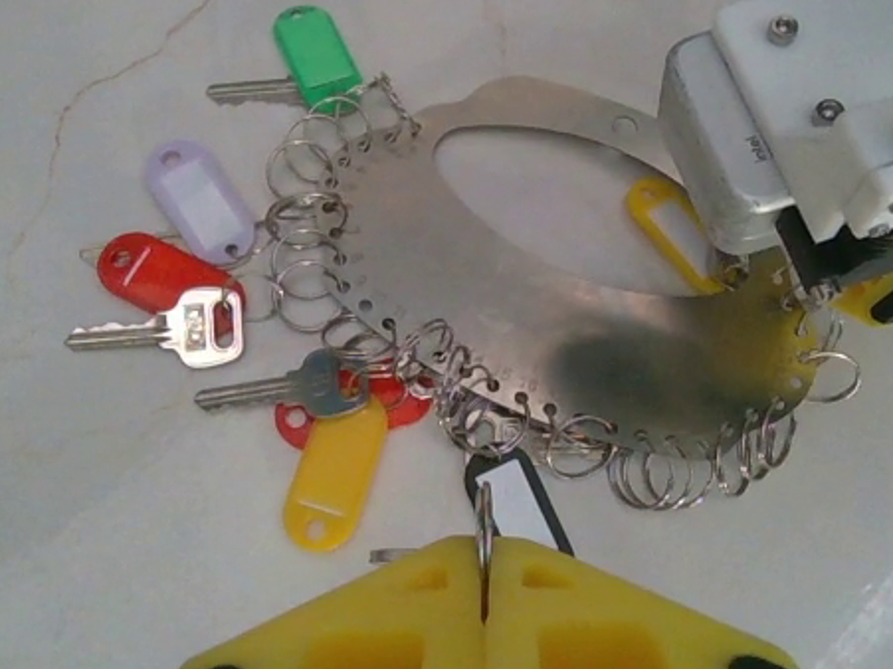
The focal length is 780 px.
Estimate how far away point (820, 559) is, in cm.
24.3
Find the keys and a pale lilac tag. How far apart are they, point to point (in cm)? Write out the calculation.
Keys: pixel (171, 335), depth ≈ 24.1 cm
Pale lilac tag: pixel (197, 194), depth ≈ 25.8 cm
Gap across the image ≈ 4.6 cm
Depth gap = 25.8 - 24.1 = 1.7 cm
Total distance = sqrt(gap across the image^2 + depth gap^2) = sqrt(4.6^2 + 1.7^2) = 4.9 cm
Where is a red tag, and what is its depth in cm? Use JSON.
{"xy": [139, 268], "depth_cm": 24.2}
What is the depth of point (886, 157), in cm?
13.4
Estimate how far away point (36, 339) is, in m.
0.24
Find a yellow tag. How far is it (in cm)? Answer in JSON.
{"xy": [337, 472], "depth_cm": 22.8}
